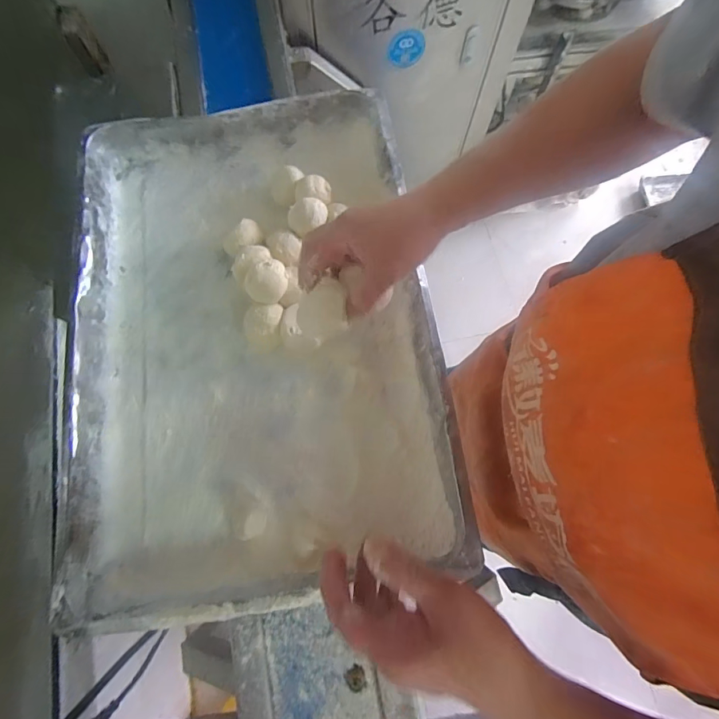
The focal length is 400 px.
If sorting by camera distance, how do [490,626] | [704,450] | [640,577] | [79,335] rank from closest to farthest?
[704,450] < [640,577] < [490,626] < [79,335]

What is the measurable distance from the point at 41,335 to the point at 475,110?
117.6cm

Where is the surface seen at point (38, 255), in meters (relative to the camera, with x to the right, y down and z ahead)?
(-0.940, -0.305, 1.181)

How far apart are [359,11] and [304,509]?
2.918 ft

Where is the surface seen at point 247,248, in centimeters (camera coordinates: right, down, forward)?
(-13.6, -13.4, 48.7)

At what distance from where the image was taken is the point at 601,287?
0.24 metres

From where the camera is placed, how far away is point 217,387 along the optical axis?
471 mm

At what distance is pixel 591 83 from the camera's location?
12.24 inches

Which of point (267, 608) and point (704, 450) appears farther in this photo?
point (267, 608)

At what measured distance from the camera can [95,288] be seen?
18.50 inches

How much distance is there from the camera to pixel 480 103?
1.03 m

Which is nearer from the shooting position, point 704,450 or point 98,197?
point 704,450

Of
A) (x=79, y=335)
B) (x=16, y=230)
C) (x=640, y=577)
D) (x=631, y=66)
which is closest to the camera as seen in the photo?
(x=640, y=577)

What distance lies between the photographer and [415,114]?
1.00 metres

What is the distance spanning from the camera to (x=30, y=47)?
1096 mm

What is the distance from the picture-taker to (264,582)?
1.262 ft

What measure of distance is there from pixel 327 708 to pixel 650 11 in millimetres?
1768

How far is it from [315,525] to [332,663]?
13.4cm

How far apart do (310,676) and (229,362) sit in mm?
338

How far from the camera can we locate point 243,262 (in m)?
0.47

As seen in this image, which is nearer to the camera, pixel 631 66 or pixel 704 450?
pixel 704 450

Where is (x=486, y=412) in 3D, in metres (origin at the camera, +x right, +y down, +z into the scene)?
(0.149, 0.062, 0.476)

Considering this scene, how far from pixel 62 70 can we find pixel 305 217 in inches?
49.03
